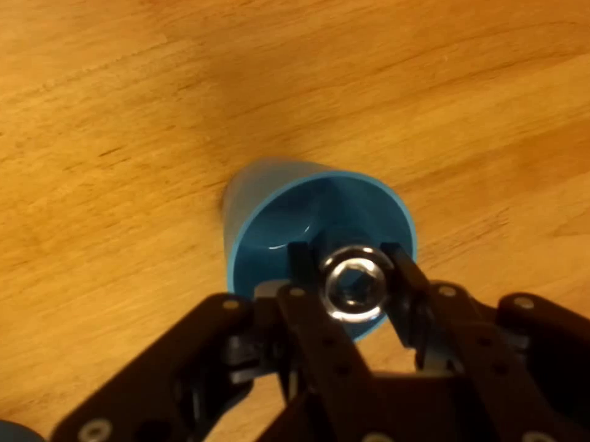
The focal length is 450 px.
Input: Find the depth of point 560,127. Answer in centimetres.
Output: ~28.1 cm
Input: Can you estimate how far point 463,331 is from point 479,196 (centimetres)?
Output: ~19.7 cm
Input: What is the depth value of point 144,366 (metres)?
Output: ~0.092 m
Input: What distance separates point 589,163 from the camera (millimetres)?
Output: ~296 mm
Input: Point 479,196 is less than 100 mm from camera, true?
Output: no
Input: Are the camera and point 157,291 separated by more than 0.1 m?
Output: yes
